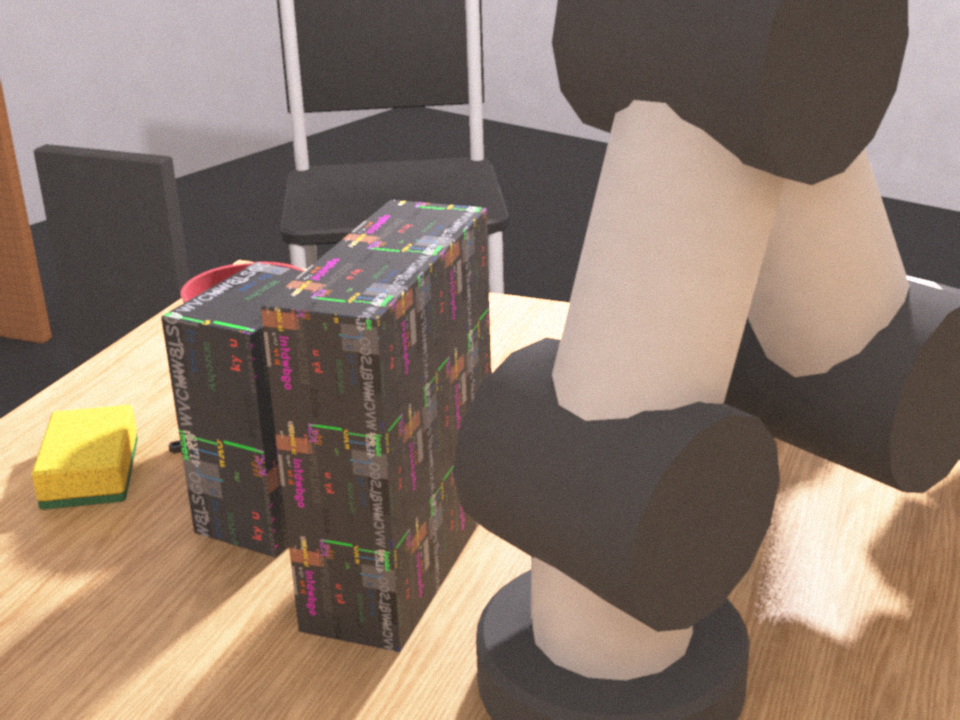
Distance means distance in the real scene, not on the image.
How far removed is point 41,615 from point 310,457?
0.206 metres

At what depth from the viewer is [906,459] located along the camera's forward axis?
2.084 ft

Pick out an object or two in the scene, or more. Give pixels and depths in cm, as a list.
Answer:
- sponge [86, 457]: 82.9 cm

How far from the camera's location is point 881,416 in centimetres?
61.7

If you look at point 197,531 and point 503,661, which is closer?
point 503,661

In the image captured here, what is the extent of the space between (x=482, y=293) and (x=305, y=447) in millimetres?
159

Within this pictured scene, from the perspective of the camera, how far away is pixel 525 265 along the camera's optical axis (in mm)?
3438

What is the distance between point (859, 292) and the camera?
1.992ft

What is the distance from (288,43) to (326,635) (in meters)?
2.105

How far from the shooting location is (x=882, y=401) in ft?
2.019

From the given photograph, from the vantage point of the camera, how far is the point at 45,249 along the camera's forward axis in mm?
3662

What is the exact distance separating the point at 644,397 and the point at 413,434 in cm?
15.4

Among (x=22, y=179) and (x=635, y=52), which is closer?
(x=635, y=52)

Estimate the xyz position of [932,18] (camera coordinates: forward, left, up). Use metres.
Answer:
(3.566, -1.269, 0.958)

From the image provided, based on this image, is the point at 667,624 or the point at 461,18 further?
the point at 461,18

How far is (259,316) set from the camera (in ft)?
2.379

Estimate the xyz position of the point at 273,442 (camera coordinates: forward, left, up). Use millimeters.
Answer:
(744, 121, -48)

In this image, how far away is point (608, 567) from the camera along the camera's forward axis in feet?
1.794
